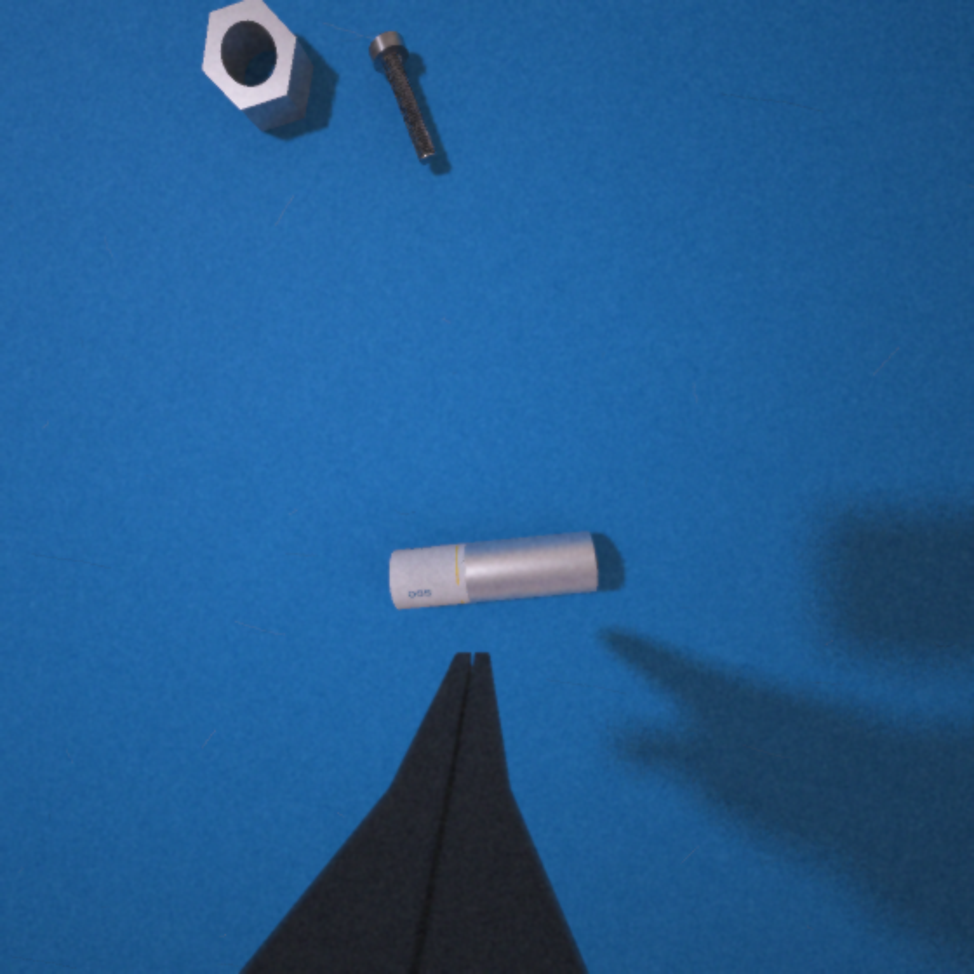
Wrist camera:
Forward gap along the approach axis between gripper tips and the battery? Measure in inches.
2 in
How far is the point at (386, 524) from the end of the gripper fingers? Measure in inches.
3 in
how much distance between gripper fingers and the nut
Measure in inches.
8 in
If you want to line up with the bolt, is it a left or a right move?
Left
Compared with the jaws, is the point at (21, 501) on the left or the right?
Left
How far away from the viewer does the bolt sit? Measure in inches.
6 in
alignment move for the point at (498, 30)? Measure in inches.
Right by 0 in, up by 7 in
